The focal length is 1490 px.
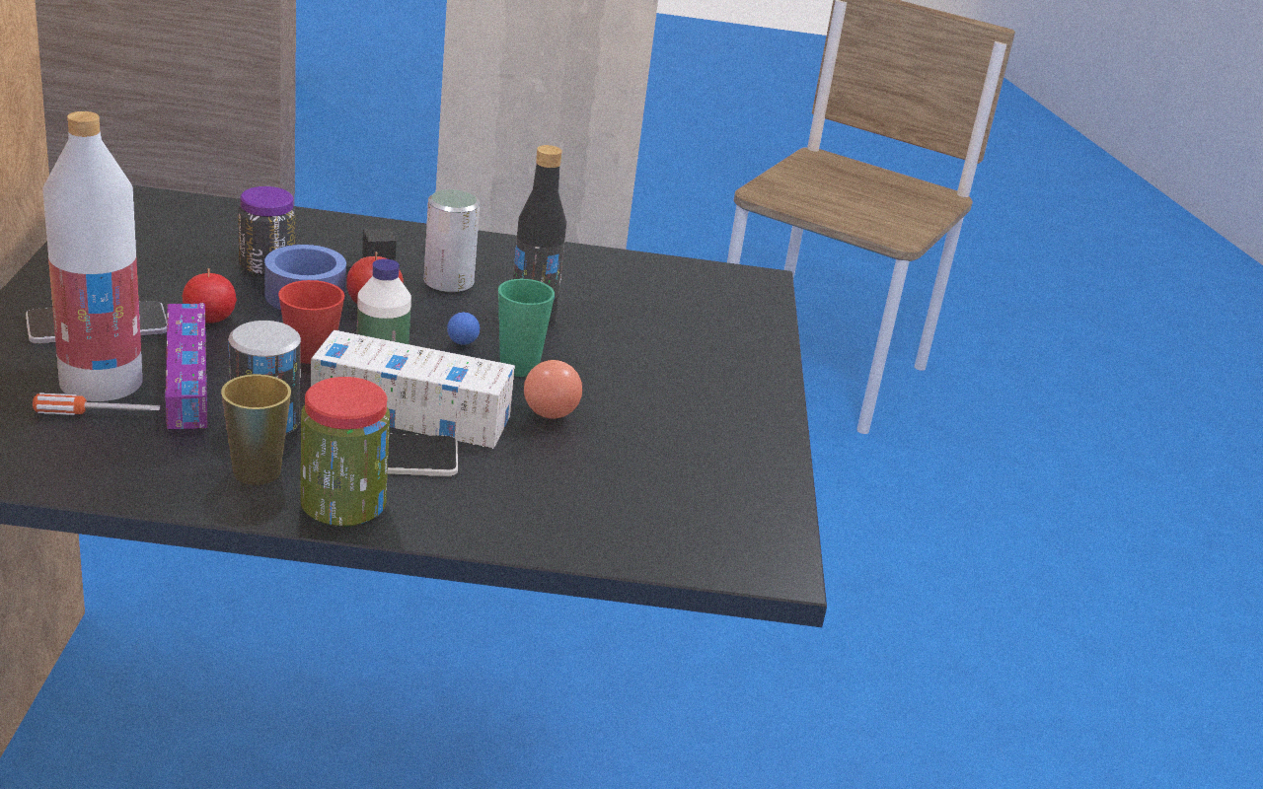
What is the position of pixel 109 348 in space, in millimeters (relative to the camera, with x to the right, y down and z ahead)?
(-561, -49, 1606)

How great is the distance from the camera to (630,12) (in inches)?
134.04

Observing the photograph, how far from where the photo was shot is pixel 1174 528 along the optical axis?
125.24 inches

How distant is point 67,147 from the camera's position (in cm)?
151.7

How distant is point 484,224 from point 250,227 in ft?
5.925

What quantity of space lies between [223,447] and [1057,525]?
2052 mm

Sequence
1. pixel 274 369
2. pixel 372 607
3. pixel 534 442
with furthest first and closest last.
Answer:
1. pixel 372 607
2. pixel 534 442
3. pixel 274 369

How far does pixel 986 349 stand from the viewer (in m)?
3.802

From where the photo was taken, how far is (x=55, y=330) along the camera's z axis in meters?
1.611

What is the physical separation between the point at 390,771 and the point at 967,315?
7.316 feet

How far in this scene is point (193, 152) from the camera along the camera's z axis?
378.7 centimetres

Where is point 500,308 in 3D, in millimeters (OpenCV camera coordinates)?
(-153, -101, 1753)

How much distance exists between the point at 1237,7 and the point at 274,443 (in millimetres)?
3978

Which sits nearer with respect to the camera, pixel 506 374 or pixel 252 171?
pixel 506 374

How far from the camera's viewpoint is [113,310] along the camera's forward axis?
5.209 ft

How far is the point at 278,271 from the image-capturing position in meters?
1.844

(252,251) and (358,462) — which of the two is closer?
(358,462)
